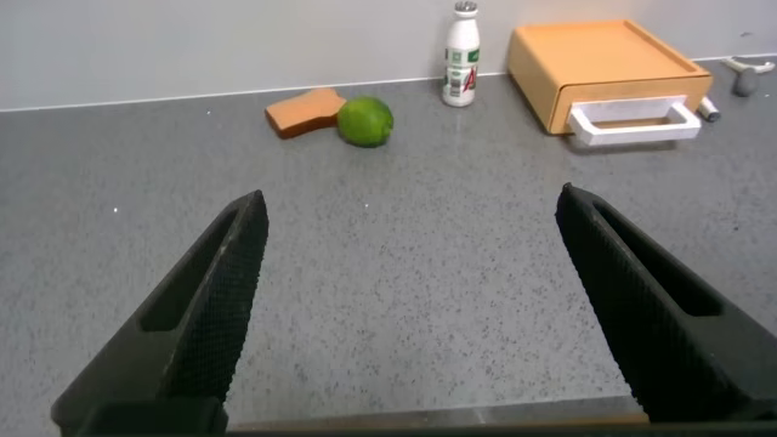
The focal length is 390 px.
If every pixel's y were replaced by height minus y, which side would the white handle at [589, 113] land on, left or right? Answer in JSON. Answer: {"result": "right"}
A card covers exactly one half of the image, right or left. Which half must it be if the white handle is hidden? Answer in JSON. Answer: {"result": "right"}
